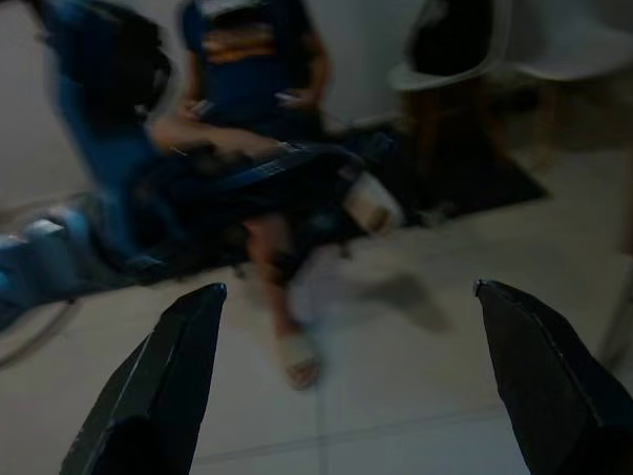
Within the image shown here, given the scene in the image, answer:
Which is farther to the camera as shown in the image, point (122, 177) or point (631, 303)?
point (631, 303)

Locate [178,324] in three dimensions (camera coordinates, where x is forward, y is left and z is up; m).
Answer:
(0.086, 0.028, -0.017)

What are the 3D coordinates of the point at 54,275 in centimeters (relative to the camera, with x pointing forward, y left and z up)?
(24.6, 15.1, -2.2)

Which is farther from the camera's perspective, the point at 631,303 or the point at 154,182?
the point at 631,303

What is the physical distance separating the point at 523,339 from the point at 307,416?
999 millimetres

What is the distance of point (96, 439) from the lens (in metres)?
0.06

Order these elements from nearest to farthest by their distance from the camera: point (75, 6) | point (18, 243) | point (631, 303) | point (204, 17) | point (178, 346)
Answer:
1. point (178, 346)
2. point (75, 6)
3. point (18, 243)
4. point (631, 303)
5. point (204, 17)

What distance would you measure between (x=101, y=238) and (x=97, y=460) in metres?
0.18

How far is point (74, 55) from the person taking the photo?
0.571 ft

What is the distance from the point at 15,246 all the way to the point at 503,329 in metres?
0.26

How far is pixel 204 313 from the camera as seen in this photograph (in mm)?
96

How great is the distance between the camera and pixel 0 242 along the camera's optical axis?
0.811 ft

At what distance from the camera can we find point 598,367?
76 millimetres

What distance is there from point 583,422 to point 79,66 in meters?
0.20

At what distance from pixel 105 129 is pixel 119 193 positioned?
0.03 metres

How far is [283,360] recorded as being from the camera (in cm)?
110.0

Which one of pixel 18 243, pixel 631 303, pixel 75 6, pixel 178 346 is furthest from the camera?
pixel 631 303

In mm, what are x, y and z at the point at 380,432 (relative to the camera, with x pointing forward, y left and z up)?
(931, -141, -427)

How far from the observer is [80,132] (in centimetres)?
18.5

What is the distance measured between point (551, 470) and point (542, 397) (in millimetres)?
11

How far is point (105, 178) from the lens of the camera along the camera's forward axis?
192mm

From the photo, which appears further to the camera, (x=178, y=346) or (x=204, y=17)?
(x=204, y=17)

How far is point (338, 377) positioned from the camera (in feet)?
3.47
